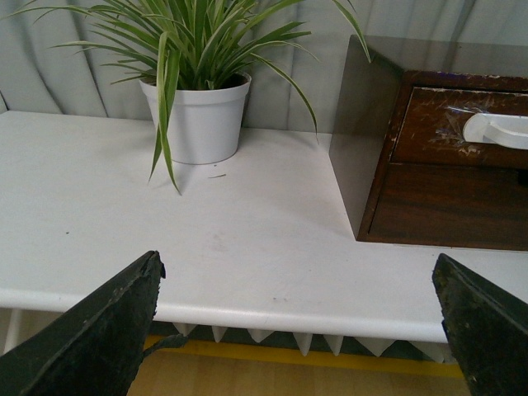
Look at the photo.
**Which side would I find the pot @ x=199, y=120 on relative to my fingers, left or right?**
left

**Where is the drawer @ x=437, y=124 left-right relative to the gripper fingers, and how far in inches?**
right: 6.4

**What is the distance between the camera and the drawer @ x=437, y=124 in inches? Leave out the unit.**
12.8

**Question for the scene: gripper goes 8 inches ahead in its facing direction — is the pot @ x=199, y=120 still beyond it? (yes/no)**
yes

